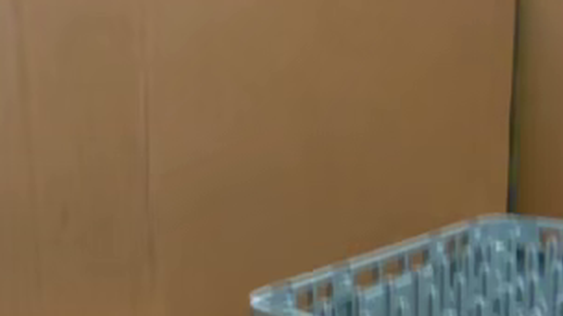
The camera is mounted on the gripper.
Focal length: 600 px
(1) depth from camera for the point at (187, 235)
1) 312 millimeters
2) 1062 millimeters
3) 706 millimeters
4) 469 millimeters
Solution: 3
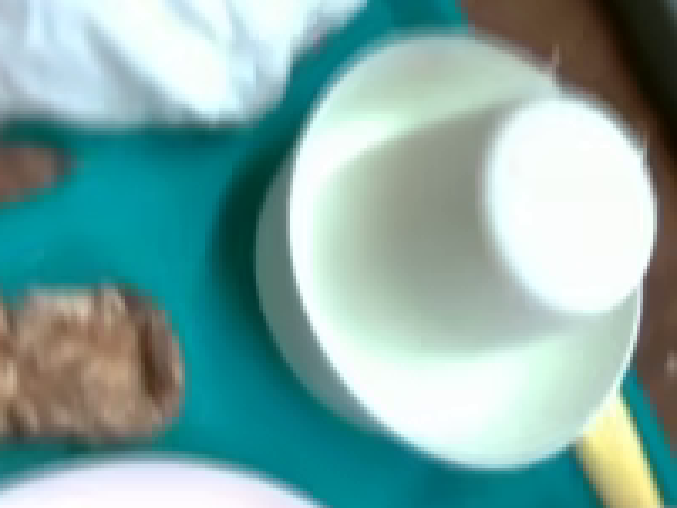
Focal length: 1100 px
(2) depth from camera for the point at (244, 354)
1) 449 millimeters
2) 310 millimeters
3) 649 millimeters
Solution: 2
